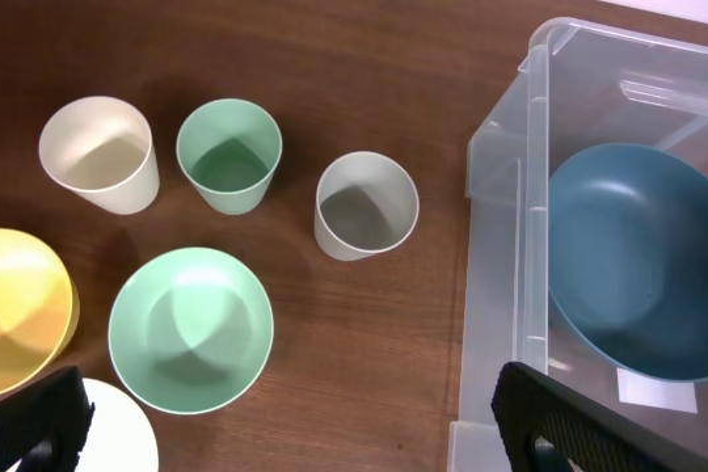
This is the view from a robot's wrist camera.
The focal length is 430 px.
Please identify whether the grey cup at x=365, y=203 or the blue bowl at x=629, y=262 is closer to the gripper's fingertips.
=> grey cup
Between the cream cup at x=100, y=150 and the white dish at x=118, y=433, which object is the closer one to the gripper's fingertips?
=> white dish
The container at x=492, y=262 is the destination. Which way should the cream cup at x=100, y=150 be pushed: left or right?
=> right
